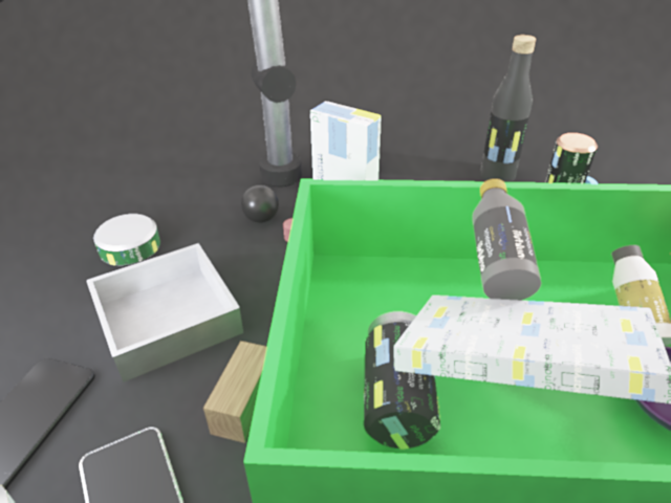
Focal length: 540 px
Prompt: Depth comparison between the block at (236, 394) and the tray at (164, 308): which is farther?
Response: tray

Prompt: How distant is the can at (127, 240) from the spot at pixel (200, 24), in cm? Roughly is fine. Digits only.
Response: 117

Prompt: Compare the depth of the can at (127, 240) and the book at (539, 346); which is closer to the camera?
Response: book

